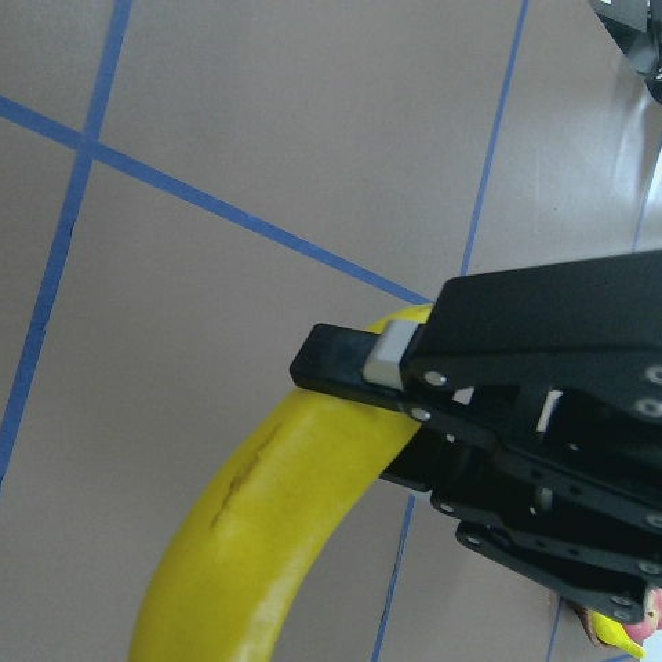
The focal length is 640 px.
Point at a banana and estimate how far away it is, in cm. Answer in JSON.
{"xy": [236, 562], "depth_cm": 17.9}
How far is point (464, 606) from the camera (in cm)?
68.5
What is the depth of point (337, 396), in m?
0.193
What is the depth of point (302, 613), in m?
0.517
